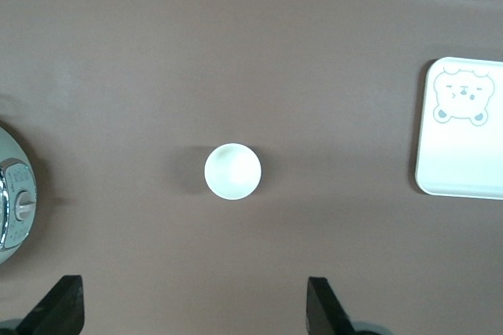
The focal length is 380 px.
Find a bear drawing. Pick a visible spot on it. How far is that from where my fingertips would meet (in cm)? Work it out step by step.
Where the fingertips would meet: pixel (194, 297), depth ≈ 16.4 cm
Bear drawing: pixel (464, 95), depth ≈ 61.0 cm
Ahead = object depth - fingertip depth = 61.0 - 16.4 = 44.6 cm
Right of the fingertips ≈ 40.8 cm
Down from the fingertips ≈ -15.7 cm
Total distance = sqrt(ahead^2 + right^2 + down^2) = sqrt(44.6^2 + 40.8^2 + (-15.7)^2) = 62.5 cm
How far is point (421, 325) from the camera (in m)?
0.64
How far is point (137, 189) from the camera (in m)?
0.60
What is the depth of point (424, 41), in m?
0.60
